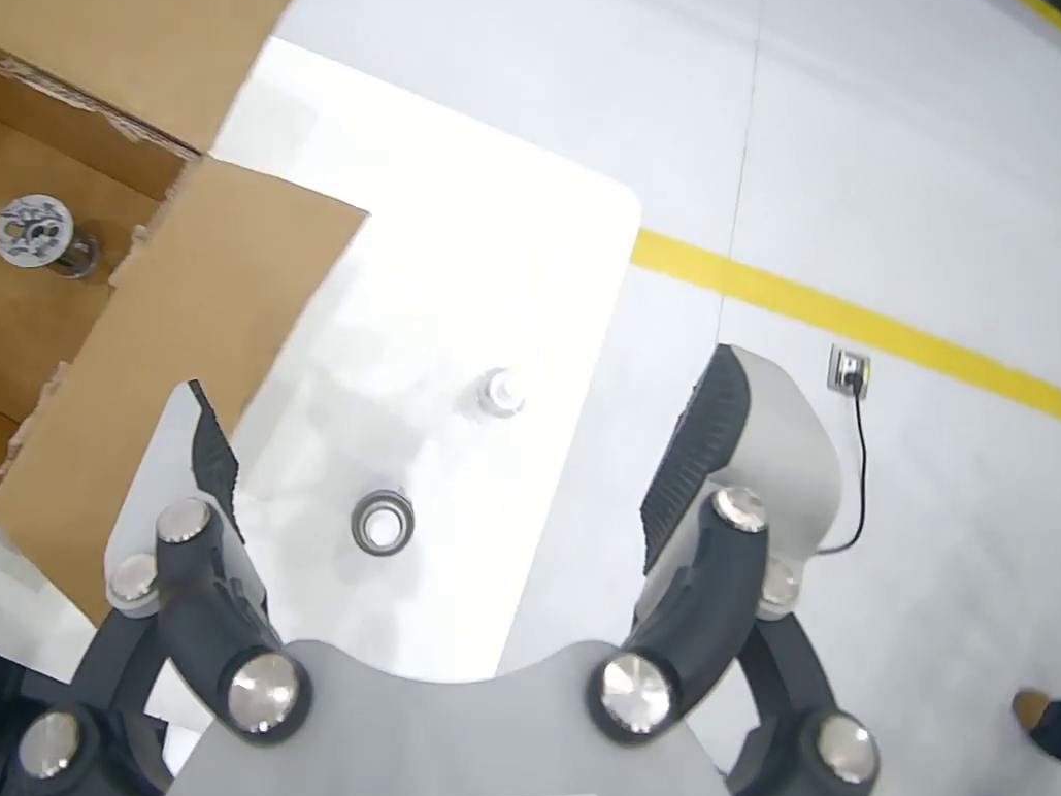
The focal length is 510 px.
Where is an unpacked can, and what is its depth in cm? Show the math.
Pixel: (384, 520)
Opposite edges: (382, 490), (382, 556)
Size in the image = 556 - 490 = 66 px
Actual size ≈ 5.2 cm
Depth = focal length × actual size / size in the image = 510 × 5.2 / 66 = 40.2 cm
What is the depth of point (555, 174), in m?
0.503
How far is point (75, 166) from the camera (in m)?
0.436
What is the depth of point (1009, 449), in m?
1.224
